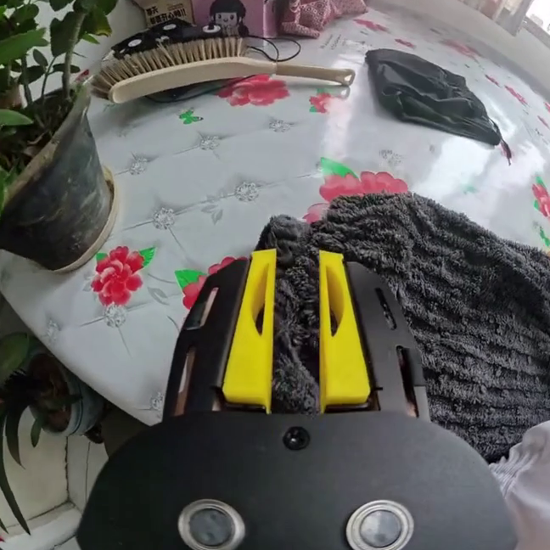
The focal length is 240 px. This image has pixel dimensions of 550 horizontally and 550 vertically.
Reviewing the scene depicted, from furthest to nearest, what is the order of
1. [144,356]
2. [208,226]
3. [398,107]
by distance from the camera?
[398,107] > [208,226] > [144,356]

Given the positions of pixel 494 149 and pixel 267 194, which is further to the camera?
pixel 494 149

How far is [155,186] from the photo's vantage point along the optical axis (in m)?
0.336

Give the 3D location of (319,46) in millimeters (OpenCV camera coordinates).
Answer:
(111, -672, 492)

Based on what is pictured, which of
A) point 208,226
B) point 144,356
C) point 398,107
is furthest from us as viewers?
point 398,107

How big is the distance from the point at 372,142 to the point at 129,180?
1.402 feet

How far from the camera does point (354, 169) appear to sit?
34.0 cm

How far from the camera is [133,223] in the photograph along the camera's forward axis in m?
0.319

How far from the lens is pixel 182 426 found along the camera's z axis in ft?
0.174

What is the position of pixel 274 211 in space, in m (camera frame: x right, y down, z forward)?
(-0.002, -0.086, 0.318)

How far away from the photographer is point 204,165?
0.344m

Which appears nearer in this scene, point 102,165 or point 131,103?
point 102,165

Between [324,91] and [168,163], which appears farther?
[324,91]

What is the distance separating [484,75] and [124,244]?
144.3 cm

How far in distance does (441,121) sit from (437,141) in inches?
2.90

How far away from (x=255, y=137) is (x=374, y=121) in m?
0.240

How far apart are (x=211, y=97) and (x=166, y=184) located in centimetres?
23.2

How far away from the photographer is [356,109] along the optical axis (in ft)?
1.273

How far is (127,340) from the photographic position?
0.868 ft

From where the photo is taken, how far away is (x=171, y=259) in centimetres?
30.1

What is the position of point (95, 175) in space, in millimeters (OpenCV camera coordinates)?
(-232, -118, 240)

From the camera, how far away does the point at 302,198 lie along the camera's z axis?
0.323 metres

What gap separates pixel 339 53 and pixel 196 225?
65.1 cm
